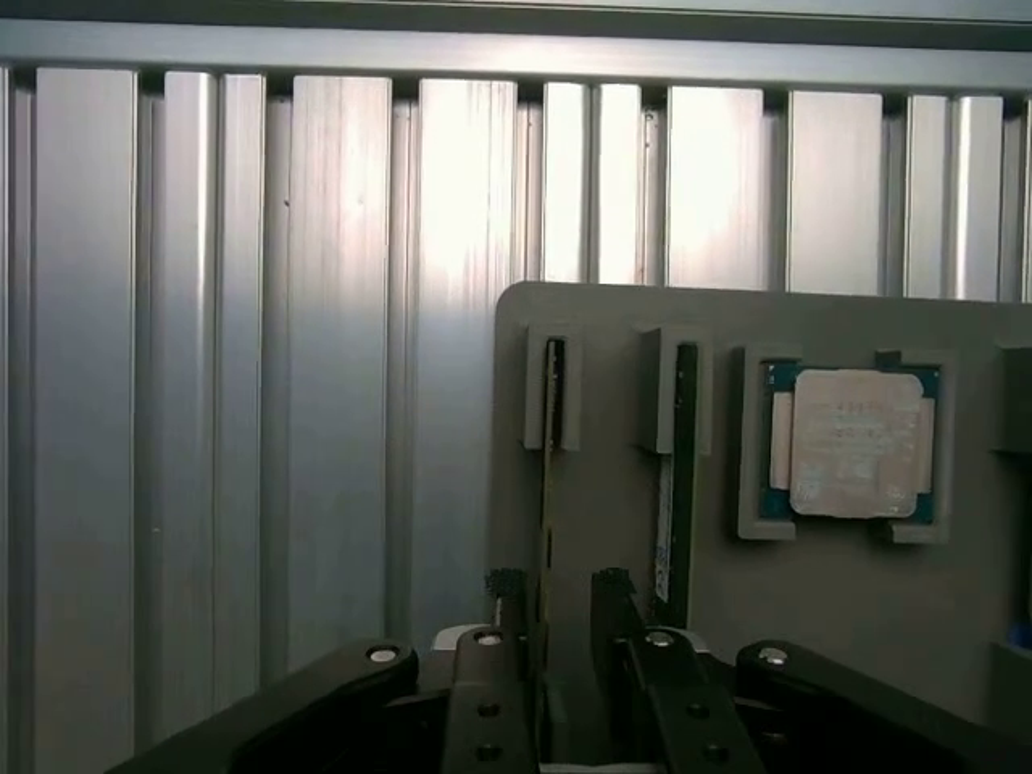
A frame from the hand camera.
Input: open gripper how much for the square silver processor chip in inches? Just the number.
Output: 1.5
Input: depth of the square silver processor chip
I need it in inches. Just the number.
Output: 7.2
